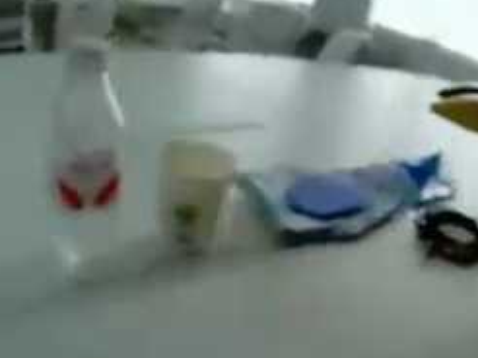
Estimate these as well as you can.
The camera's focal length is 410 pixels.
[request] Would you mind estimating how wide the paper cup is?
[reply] 52 millimetres
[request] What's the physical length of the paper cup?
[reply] 91 millimetres
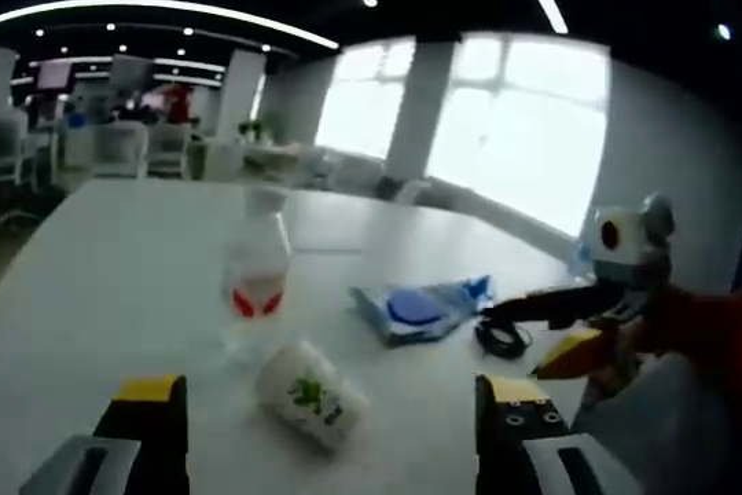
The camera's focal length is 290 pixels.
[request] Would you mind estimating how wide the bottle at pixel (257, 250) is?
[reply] 55 millimetres
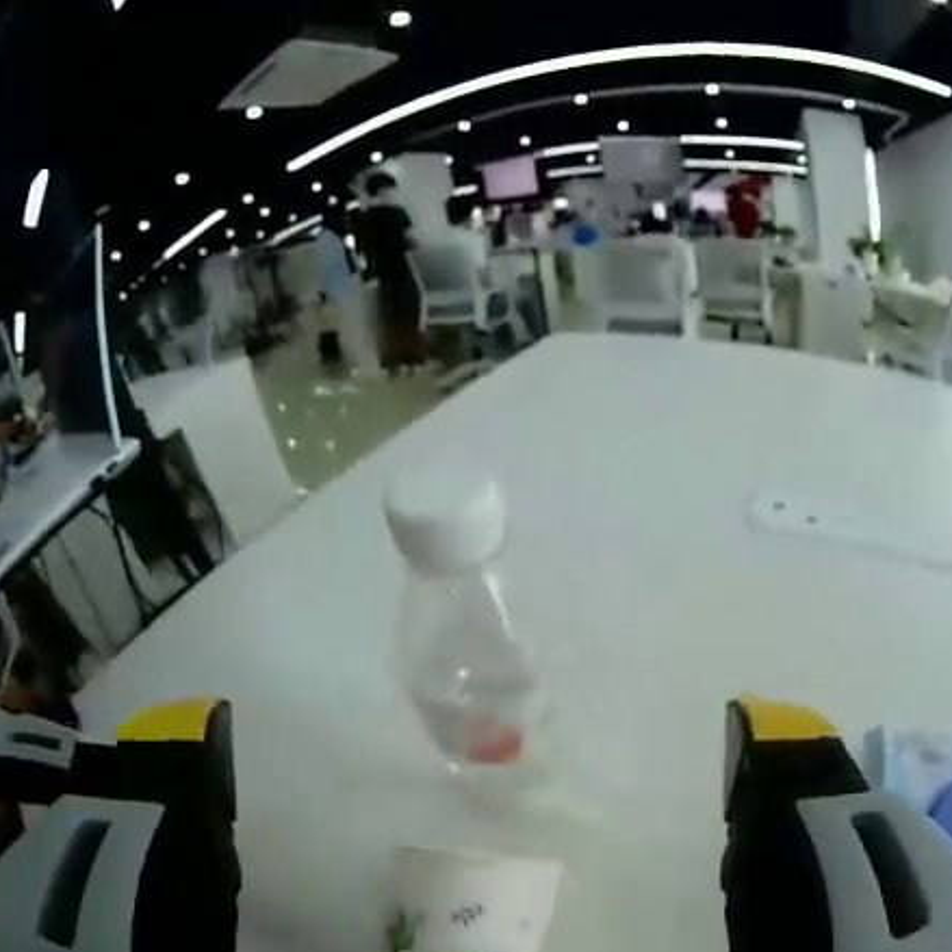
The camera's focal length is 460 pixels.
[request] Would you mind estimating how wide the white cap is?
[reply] 30 millimetres
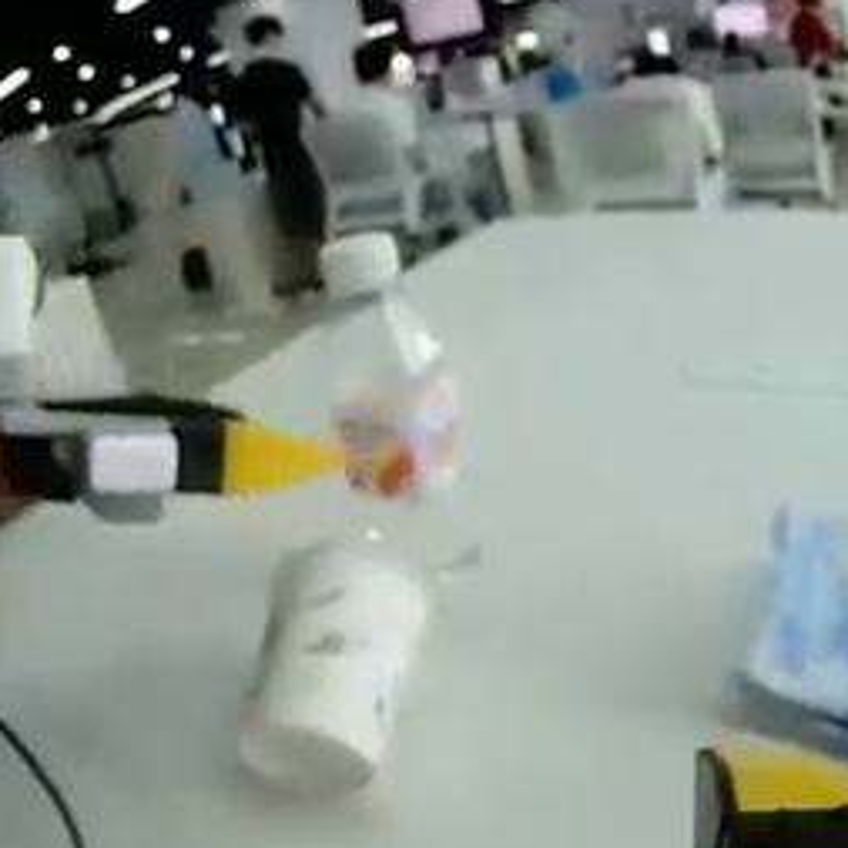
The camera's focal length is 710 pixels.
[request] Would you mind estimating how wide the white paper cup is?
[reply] 54 millimetres
